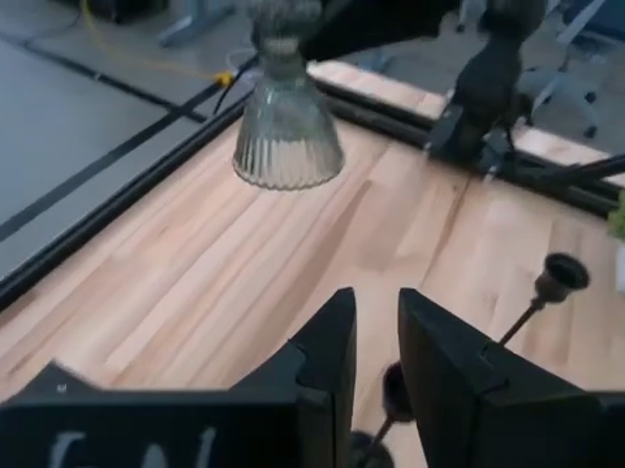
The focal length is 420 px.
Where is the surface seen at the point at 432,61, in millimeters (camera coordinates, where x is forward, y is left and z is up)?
(2833, -824, 1178)

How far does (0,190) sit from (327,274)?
182.9 centimetres

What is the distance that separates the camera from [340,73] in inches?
33.01

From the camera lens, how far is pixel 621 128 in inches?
95.64

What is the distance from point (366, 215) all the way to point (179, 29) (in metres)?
2.688

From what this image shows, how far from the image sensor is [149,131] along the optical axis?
6.912 ft

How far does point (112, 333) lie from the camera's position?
1.508 ft

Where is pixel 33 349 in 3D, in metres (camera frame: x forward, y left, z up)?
(0.445, 0.284, -0.118)

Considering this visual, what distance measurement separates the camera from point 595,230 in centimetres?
59.9

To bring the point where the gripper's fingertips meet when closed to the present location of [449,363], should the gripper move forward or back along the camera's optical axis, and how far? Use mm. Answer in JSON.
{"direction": "back", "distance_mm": 41}

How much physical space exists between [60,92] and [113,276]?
7.321 ft

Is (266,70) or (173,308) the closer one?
(266,70)

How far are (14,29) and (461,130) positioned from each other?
3.104 metres

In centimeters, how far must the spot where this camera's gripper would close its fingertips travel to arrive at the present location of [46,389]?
27.2

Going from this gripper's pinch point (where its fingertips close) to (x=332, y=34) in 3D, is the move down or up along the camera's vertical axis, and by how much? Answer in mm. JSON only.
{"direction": "up", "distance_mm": 118}

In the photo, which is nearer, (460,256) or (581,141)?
(460,256)

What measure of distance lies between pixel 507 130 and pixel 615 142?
89.01 inches

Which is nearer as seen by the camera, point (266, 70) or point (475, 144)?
point (266, 70)

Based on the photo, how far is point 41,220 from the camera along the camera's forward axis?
1.693 metres

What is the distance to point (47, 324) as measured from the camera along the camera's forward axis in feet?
1.519

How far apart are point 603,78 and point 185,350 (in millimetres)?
3368

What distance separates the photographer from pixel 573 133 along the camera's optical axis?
2.325 meters

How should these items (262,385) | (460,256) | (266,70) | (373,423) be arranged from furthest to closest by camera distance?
(460,256), (373,423), (266,70), (262,385)

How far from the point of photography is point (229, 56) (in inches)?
105.68

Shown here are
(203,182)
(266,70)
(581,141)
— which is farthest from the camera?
(581,141)

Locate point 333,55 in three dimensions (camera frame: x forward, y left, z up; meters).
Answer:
(0.213, -0.011, 0.091)

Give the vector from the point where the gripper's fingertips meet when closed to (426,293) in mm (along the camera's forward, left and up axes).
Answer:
(402, -123, -53)
